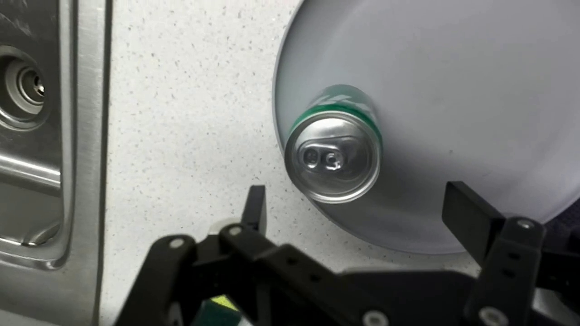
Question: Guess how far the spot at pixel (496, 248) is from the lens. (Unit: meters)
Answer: 0.093m

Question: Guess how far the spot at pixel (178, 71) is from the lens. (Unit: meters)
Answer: 0.285m

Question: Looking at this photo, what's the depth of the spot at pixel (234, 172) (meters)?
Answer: 0.309m

